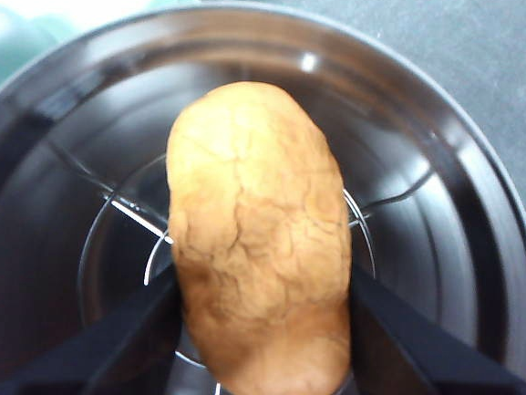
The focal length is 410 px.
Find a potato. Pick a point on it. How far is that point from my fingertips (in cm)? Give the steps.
Where the fingertips would meet: pixel (263, 273), depth: about 12.3 cm
Potato: pixel (258, 230), depth: about 9.7 cm
Forward = object depth - fingertip depth = 9.7 - 12.3 = -2.6 cm
Right of the fingertips: about -0.1 cm
Down from the fingertips: about -1.6 cm
Total distance = sqrt(forward^2 + right^2 + down^2) = sqrt((-2.6)^2 + (-0.1)^2 + (-1.6)^2) = 3.1 cm
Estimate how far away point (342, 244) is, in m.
0.103
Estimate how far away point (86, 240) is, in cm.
17.2
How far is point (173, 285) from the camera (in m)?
0.104
